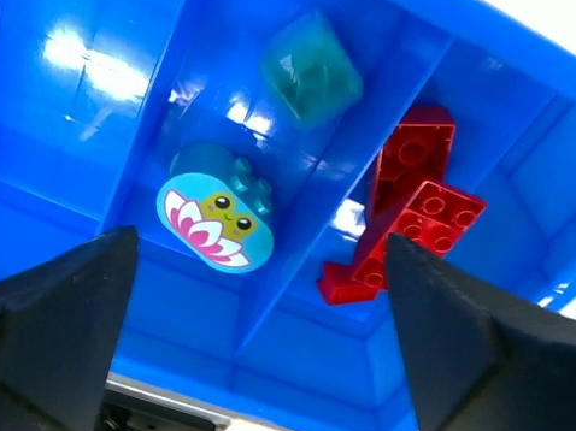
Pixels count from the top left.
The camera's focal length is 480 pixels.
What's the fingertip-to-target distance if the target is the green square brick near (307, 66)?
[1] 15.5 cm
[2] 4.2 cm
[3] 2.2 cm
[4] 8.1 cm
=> [4]
